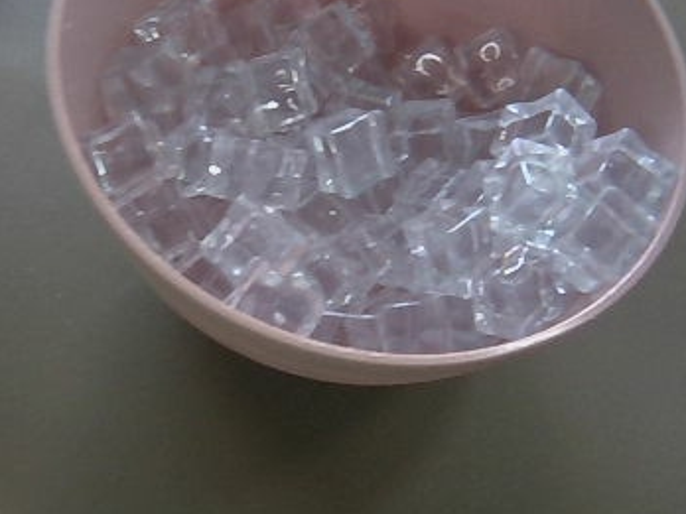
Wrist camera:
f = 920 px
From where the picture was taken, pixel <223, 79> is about 297 millimetres away.
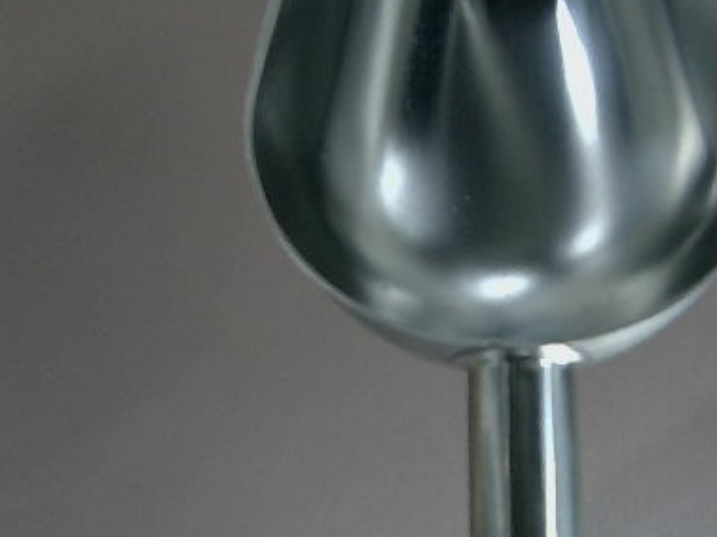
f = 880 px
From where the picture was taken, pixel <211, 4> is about 373 millimetres away.
